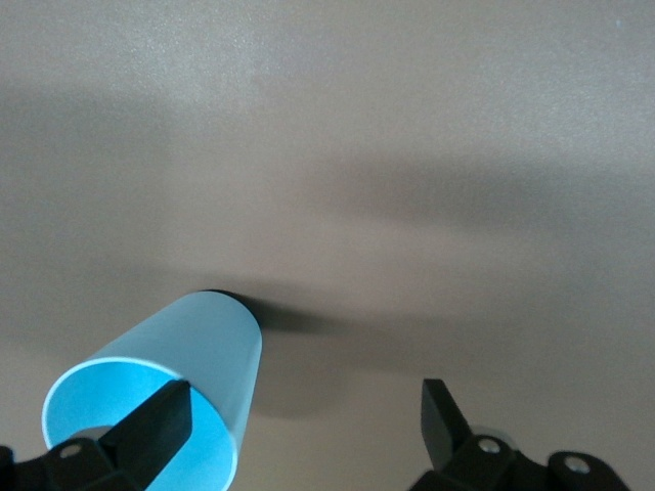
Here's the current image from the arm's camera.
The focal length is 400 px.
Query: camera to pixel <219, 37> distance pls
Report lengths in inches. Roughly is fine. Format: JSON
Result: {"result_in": 7}
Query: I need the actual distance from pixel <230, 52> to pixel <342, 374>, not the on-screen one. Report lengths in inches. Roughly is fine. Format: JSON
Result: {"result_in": 7}
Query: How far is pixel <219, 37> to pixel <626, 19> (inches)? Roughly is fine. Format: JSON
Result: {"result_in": 7}
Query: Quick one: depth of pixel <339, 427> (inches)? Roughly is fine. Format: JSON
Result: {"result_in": 10}
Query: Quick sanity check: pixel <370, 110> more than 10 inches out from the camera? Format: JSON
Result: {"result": false}
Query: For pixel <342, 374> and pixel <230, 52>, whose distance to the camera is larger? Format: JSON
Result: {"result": "pixel <342, 374>"}
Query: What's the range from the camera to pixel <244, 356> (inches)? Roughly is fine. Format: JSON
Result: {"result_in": 7}
